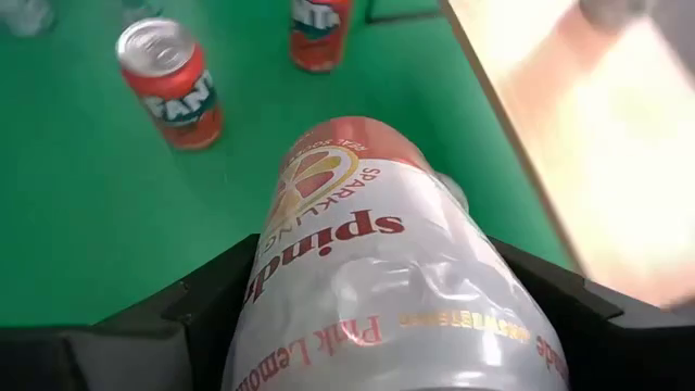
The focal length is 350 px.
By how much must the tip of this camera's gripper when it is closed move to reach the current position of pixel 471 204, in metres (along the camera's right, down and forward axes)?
(0.138, -0.004, 0.302)

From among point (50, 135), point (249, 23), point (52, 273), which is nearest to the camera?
point (52, 273)

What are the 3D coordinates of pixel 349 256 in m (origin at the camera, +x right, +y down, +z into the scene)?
(0.001, 0.012, 0.064)

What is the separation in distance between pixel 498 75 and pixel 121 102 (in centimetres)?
38.0

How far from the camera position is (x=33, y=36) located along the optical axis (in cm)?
38.8

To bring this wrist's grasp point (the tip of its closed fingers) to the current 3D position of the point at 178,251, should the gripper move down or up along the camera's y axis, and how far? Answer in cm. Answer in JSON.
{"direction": "down", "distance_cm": 3.9}

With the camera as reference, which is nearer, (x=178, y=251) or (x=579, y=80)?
(x=579, y=80)

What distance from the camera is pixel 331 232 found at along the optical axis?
70mm

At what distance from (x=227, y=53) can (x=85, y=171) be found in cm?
20.1

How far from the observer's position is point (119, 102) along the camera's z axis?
14.93 inches

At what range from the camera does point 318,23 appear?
0.351 m

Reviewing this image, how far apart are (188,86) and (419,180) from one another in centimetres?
25.5

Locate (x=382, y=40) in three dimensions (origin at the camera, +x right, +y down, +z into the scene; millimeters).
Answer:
(51, -201, 465)

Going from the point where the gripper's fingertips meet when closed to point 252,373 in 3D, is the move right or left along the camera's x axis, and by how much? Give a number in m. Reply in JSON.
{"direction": "left", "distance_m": 0.026}

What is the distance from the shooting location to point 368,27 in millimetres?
468

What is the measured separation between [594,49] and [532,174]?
5.83 inches

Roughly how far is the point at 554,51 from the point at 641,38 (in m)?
0.100

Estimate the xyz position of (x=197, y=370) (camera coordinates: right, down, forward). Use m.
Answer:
(-0.026, 0.032, 0.062)

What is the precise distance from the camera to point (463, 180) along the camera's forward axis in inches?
16.46

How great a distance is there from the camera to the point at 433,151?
1.390ft

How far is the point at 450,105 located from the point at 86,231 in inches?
16.75

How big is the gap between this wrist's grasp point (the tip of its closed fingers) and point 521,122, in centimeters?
22.2

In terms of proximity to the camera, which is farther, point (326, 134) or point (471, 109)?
point (471, 109)

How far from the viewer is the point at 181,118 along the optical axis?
12.20 inches

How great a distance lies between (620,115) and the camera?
295 millimetres

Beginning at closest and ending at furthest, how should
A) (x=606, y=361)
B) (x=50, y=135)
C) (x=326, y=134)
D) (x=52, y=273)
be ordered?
(x=606, y=361) → (x=326, y=134) → (x=52, y=273) → (x=50, y=135)

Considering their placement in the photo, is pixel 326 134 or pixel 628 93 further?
pixel 628 93
